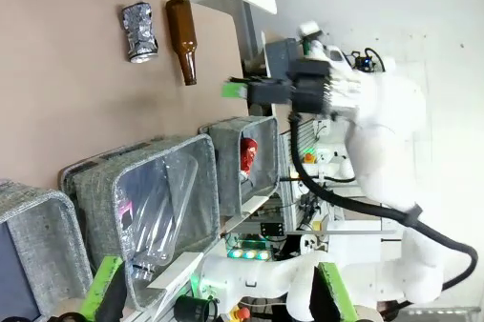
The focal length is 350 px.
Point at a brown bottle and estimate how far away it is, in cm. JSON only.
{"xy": [178, 8], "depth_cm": 67.2}
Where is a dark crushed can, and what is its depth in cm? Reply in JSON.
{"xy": [137, 14], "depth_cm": 55.8}
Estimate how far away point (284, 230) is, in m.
2.040
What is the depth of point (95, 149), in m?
0.536
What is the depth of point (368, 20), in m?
2.532
